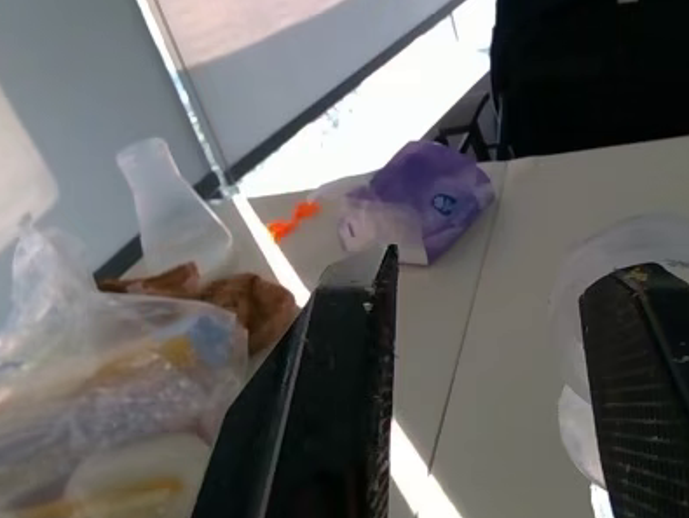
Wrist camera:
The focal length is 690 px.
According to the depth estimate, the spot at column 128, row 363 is 440 millimetres from the camera.
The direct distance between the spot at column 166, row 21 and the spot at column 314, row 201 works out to 467 millimetres.
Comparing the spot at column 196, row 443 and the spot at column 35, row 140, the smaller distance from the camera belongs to the spot at column 196, row 443.
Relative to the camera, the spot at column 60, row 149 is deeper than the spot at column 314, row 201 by 131 millimetres.
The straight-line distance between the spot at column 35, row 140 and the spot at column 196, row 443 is 580 millimetres.
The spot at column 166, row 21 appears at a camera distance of 1038 millimetres.
